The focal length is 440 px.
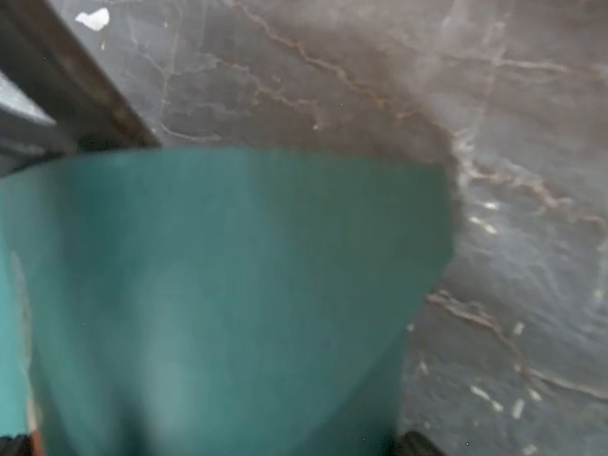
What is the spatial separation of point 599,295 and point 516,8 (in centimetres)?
5.6

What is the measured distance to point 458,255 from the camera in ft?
0.336

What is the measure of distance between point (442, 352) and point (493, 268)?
0.020m

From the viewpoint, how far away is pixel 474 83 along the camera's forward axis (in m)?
0.100

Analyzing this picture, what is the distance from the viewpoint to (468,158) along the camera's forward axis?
0.101 meters

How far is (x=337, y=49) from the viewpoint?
0.104 metres

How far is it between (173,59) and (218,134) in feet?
0.077

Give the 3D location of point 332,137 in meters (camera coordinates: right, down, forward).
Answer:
(0.006, -0.020, 0.105)

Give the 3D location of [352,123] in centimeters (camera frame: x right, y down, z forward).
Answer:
(1.0, -2.3, 10.4)

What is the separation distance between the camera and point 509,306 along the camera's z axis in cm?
10.1

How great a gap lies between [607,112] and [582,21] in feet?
0.057

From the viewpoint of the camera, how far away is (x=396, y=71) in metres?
0.102

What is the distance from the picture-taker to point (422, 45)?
0.332 ft

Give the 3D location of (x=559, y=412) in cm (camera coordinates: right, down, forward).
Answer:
(4.9, 3.4, 10.1)

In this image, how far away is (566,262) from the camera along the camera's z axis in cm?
9.9

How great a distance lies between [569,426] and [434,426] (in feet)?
0.079

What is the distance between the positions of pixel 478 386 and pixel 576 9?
73 millimetres

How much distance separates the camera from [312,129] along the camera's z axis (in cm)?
10.6
